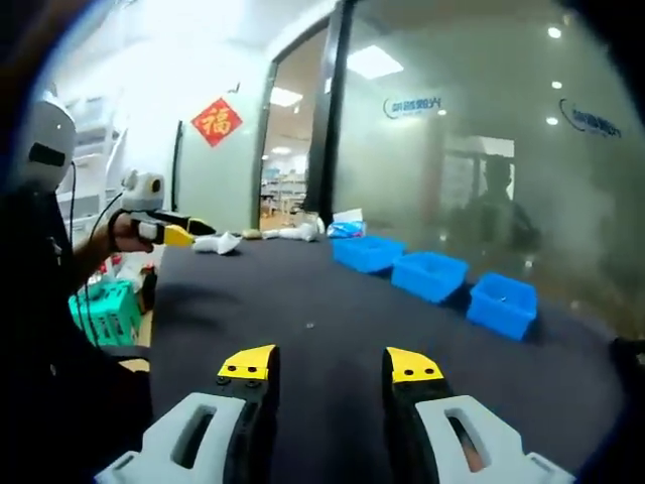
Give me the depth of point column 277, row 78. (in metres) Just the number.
1.460
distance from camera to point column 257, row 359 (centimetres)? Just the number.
8.5
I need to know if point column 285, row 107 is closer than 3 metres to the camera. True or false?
true
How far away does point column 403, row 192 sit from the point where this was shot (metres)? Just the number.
0.684
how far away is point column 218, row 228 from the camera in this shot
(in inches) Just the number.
63.4
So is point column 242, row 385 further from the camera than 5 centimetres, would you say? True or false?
true
